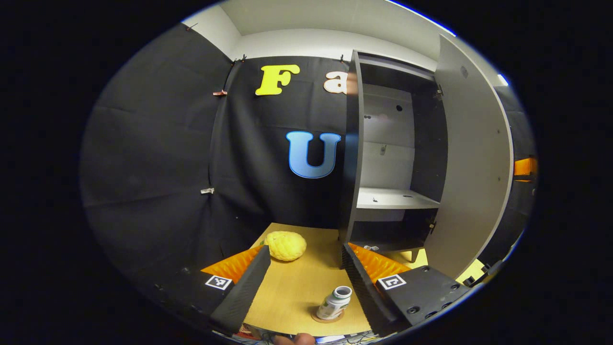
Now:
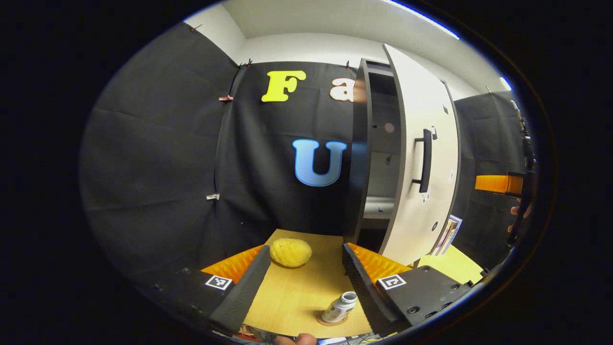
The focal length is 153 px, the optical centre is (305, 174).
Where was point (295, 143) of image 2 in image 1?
[289, 135]
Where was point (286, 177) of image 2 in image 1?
[280, 170]
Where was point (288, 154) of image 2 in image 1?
[282, 146]
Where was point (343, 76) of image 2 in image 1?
[337, 69]
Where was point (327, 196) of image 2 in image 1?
[321, 188]
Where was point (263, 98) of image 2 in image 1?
[257, 92]
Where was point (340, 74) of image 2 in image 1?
[334, 67]
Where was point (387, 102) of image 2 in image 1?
[379, 93]
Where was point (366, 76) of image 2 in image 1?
[358, 69]
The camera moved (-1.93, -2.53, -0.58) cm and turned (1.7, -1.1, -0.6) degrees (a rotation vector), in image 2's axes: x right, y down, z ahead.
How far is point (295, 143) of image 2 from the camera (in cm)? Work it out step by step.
Match in image 1: (289, 135)
Lens distortion: too large to triangulate
Depth ≈ 91.5 cm
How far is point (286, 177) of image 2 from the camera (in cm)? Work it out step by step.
Match in image 1: (280, 170)
Lens distortion: small
With the camera's turn undone = (280, 170) rotated by (-1.7, 1.1, 0.6) degrees = (283, 174)
Parallax in x = 283 - 286 = -3 px, too small to triangulate
Depth ≈ 93.4 cm
